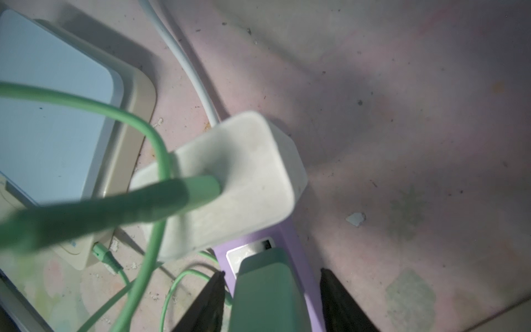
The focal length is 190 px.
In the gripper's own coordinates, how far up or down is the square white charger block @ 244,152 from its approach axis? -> 6.6 cm up.
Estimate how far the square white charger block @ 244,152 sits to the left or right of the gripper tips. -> 0.8 cm left.
